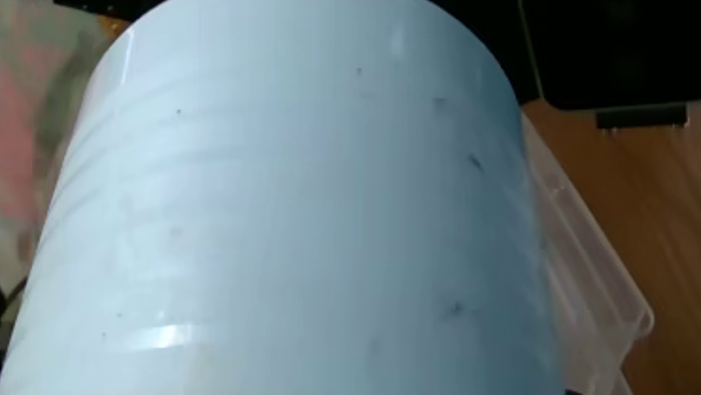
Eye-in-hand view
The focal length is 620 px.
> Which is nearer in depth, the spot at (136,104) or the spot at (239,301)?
The spot at (239,301).
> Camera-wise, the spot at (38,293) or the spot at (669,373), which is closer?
The spot at (38,293).
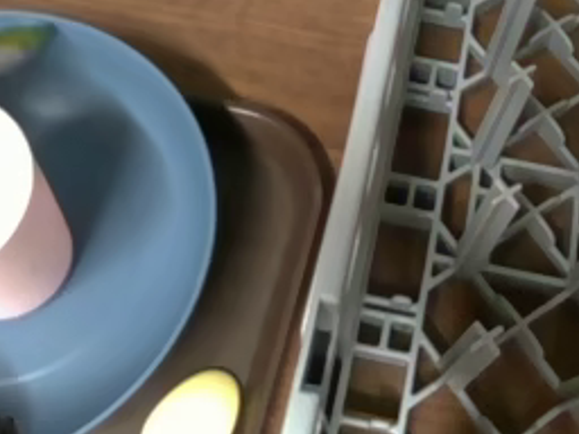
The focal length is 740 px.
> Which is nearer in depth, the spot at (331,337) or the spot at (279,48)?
The spot at (331,337).
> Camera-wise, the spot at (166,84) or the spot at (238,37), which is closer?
The spot at (166,84).
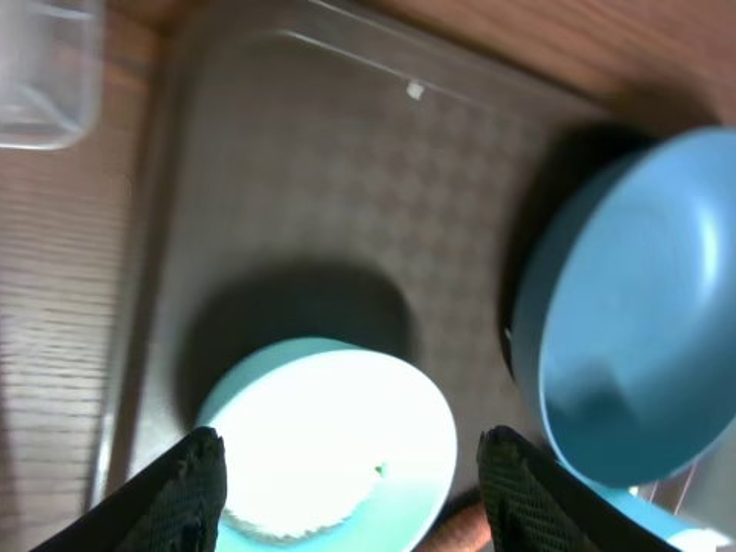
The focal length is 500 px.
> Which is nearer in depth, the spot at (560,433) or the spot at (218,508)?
The spot at (218,508).
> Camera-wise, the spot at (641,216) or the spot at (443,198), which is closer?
The spot at (443,198).
